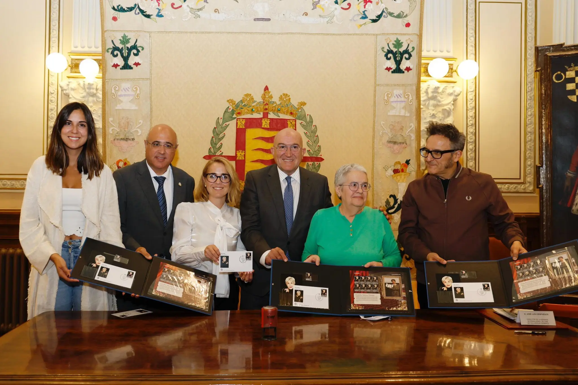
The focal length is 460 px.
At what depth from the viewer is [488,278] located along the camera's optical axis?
262cm

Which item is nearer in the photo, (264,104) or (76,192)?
(76,192)

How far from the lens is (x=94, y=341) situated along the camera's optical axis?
2129 millimetres

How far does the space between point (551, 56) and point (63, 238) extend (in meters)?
4.57

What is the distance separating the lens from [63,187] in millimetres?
2910

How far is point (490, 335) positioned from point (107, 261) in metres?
2.03

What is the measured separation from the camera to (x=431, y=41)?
17.8 feet

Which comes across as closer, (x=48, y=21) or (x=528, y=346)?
(x=528, y=346)

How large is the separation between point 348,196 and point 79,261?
5.21ft

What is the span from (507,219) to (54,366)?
2.74m

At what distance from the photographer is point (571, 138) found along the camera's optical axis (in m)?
4.49

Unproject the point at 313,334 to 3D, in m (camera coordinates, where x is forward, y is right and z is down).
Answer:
(2.25, 0.12, 0.69)

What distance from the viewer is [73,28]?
5184mm

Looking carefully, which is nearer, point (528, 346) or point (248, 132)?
point (528, 346)

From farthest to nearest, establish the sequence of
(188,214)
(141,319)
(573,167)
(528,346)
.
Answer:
1. (573,167)
2. (188,214)
3. (141,319)
4. (528,346)

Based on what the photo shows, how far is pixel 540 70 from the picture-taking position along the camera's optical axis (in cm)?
458

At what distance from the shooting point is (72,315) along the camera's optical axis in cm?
257

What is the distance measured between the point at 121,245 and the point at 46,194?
0.55 metres

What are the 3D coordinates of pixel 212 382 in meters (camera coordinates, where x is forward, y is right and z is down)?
(1.73, -0.29, 0.71)

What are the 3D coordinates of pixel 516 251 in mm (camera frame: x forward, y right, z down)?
(2699, 1324, 342)

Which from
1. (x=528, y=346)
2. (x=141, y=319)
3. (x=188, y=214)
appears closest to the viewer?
(x=528, y=346)

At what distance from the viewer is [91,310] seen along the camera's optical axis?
2.89 m

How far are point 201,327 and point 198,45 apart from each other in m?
3.38
